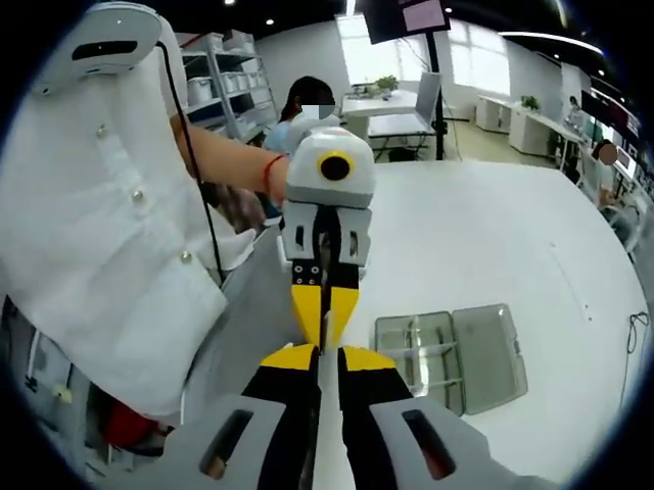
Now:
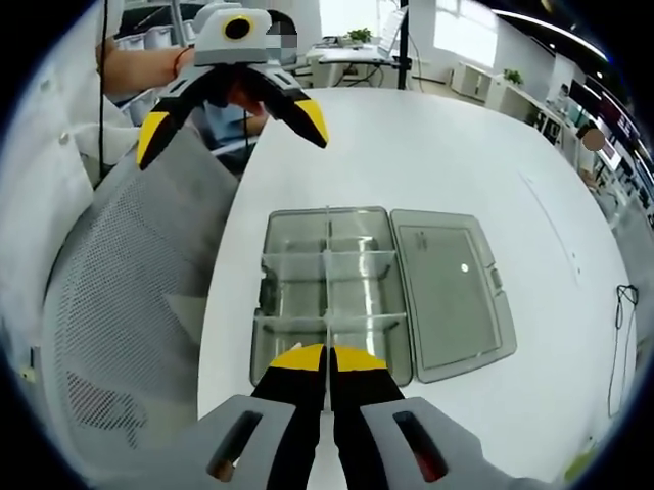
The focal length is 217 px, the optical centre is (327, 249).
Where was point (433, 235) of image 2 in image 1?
[477, 323]
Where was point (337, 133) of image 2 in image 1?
[400, 227]
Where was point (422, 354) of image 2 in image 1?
[469, 400]
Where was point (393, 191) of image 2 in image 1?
[450, 286]
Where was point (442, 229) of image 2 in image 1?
[484, 317]
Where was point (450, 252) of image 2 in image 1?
[488, 333]
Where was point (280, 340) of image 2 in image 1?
hidden
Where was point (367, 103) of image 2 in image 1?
[416, 186]
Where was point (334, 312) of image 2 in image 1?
[417, 383]
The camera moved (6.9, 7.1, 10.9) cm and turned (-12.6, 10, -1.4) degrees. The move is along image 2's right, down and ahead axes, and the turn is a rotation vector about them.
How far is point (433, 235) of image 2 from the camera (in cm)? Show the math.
Same point in image 1: (477, 323)
Lens distortion: too large to triangulate
Estimated depth ~ 20.8 cm
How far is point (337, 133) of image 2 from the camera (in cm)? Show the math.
Same point in image 1: (400, 227)
Lens distortion: too large to triangulate
Estimated depth ~ 38.0 cm
